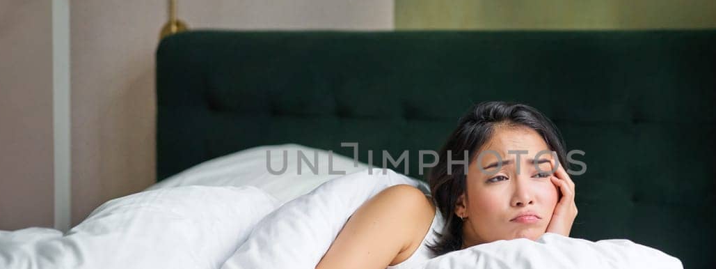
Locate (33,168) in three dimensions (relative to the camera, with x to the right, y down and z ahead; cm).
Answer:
(-102, 11, 290)

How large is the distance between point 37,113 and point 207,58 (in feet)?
2.46

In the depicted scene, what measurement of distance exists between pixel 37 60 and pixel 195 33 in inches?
26.1

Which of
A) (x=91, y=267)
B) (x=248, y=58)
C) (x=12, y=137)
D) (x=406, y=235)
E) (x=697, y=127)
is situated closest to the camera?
(x=91, y=267)

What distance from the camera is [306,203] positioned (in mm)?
1395

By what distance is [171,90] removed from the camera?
2.51 meters

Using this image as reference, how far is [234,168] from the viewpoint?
7.16ft

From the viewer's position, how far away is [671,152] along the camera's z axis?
2.00 m

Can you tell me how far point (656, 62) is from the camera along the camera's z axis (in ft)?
6.60

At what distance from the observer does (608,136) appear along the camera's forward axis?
2.06m

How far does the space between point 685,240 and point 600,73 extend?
0.43 m

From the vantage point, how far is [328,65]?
234cm

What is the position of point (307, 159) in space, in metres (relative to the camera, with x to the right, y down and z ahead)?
(-0.12, 0.06, 2.22)

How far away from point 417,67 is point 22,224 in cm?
146

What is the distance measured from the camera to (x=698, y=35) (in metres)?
1.99

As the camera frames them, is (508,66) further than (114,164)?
No

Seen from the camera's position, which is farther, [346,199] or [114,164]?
[114,164]

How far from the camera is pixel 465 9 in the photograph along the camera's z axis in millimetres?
2343

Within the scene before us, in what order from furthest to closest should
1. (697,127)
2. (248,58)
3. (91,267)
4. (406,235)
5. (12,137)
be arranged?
(12,137)
(248,58)
(697,127)
(406,235)
(91,267)

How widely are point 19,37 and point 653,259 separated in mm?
2278

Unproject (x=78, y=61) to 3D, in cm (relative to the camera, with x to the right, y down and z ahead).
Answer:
(-85, -22, 283)

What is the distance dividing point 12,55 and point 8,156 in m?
0.32

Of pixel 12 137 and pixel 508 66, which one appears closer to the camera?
pixel 508 66
